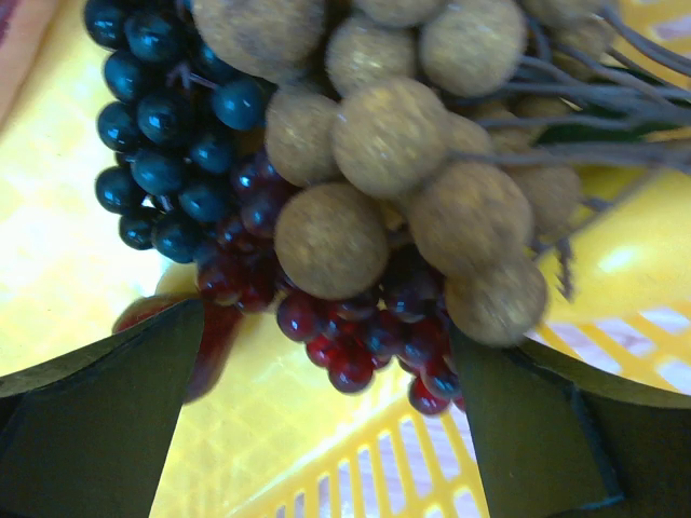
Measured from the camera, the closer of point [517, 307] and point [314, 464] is point [517, 307].
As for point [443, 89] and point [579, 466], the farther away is point [443, 89].
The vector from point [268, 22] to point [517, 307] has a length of 0.081 m.
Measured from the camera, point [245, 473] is 0.246 m away.
